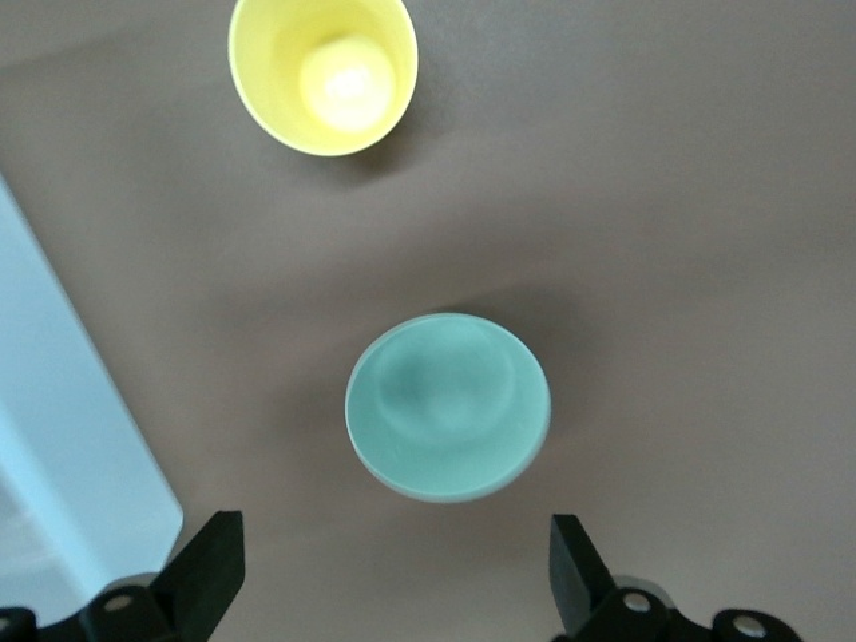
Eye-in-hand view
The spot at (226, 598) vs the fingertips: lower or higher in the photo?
Lower.
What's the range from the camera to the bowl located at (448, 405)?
35.3cm.
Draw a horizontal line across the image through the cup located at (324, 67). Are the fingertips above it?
No.
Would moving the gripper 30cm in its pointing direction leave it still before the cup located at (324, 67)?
No.
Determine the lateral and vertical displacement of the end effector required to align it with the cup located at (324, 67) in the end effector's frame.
4.9cm to the left; 19.4cm up.
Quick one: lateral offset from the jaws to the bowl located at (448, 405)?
2.1cm to the right.
